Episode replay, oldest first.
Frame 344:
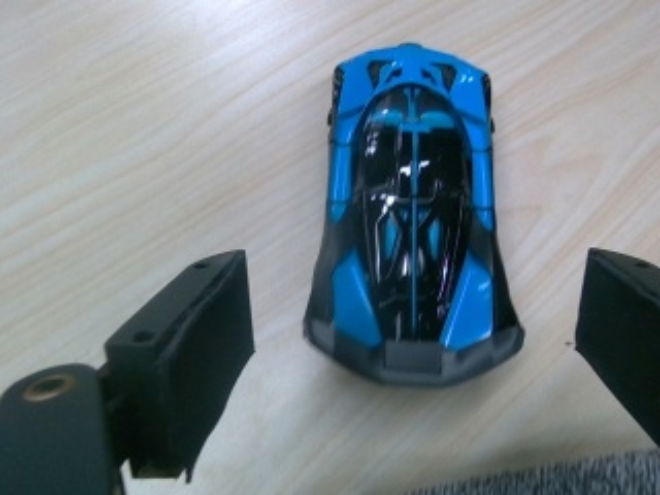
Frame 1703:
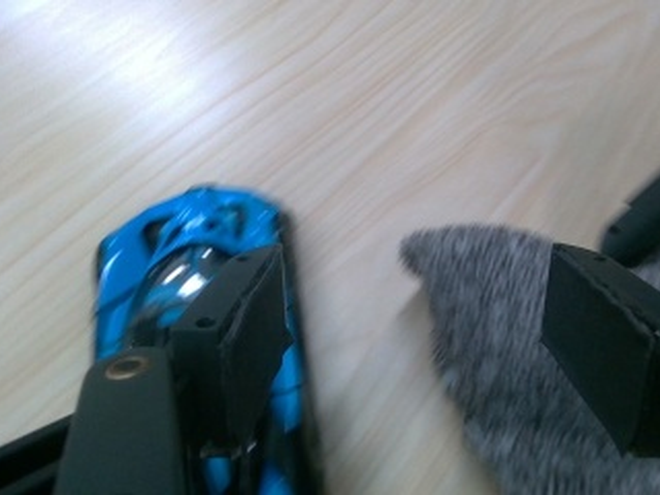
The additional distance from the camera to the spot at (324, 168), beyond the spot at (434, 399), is 50 mm.
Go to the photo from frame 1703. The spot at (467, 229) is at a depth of 143 mm.
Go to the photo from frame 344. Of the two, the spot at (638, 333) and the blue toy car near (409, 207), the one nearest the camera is the spot at (638, 333).
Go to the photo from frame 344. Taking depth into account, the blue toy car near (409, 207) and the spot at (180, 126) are 118 mm apart.
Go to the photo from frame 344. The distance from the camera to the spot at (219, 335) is 86 mm.
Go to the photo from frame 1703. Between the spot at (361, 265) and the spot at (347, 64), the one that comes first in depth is the spot at (361, 265).
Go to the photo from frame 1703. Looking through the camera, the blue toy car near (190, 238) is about 164 mm away.
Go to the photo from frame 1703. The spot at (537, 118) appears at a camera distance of 205 mm.
